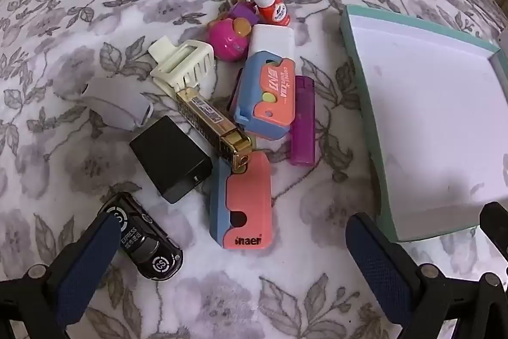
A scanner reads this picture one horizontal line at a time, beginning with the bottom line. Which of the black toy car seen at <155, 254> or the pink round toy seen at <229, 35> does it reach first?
the black toy car
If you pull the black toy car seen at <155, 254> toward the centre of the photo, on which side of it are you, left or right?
right
